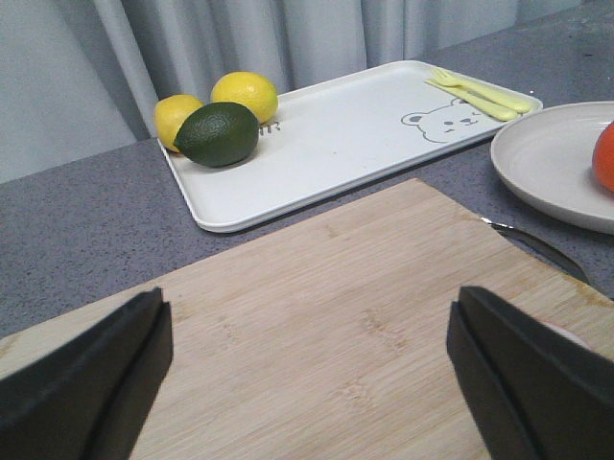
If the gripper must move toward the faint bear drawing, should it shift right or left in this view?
Right

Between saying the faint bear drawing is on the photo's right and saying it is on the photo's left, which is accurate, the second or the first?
The first

